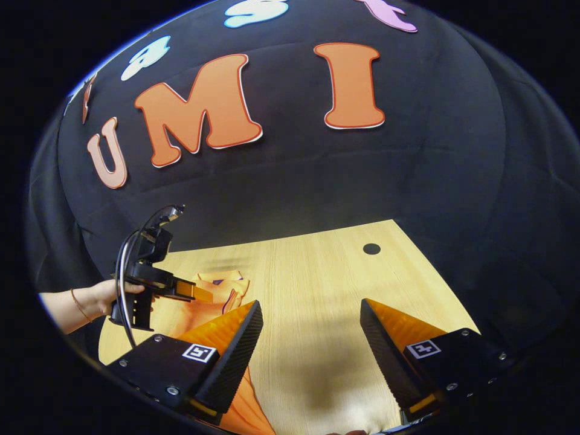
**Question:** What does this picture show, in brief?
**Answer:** A gripper's open jaws reach over a light wooden table with an orange cloth on it, while a hand holds another black device at the left and big letters decorate a black backdrop.

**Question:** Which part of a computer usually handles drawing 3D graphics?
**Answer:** The graphics card (GPU)

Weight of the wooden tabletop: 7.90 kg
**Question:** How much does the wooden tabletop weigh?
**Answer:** 7.90 kg

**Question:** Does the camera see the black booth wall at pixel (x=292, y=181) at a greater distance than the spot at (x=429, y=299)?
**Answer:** yes

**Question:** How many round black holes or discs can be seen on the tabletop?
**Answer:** There is one round black spot on the tabletop.

